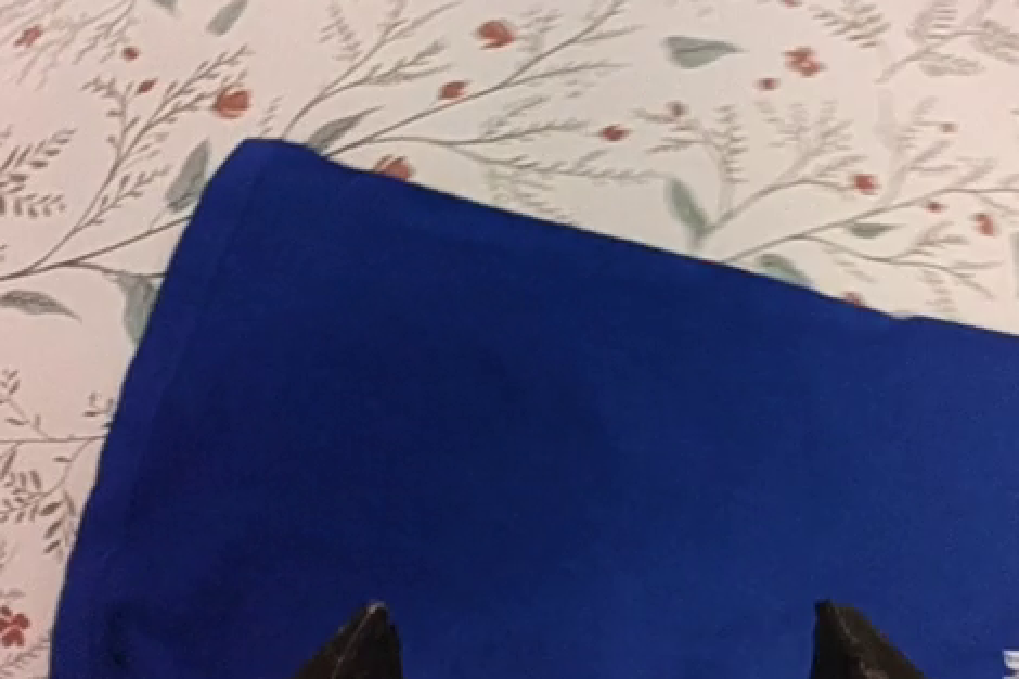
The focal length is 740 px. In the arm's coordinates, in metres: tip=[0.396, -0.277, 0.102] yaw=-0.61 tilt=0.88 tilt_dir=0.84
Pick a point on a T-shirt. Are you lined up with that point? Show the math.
T-shirt: at (599, 460)
Going straight down, the gripper lands at: (553, 613)
Offset right in the image: about 0.013 m
Offset up in the image: about 0.044 m
Image right, in the arm's axes = (cos(yaw), sin(yaw)) = (cos(-0.61), sin(-0.61)) = (0.820, -0.573)
Image up, in the arm's axes = (-sin(yaw), cos(yaw)) = (0.573, 0.820)
Move = offset right * image right + offset up * image up = 0.013 * (0.820, -0.573) + 0.044 * (0.573, 0.820) = (0.036, 0.029) m
Goal = tip + move = (0.396, -0.277) + (0.036, 0.029) = (0.432, -0.248) m
Distance to move = sqrt(0.036^2 + 0.029^2) = 0.046 m
Lined up (within 0.02 m)? 0.046 >= 0.02, so no
